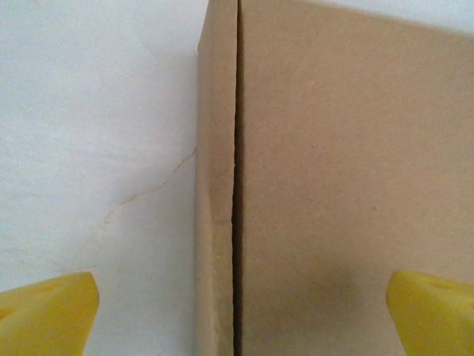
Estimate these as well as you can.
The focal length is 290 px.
Say the depth of the cardboard at (354, 104). (Unit: cm)
10.9

you need to point at the cardboard at (354, 104) - up or down in your camera picture?
up

I need to center on the cardboard at (354, 104). Shift left or right?
right

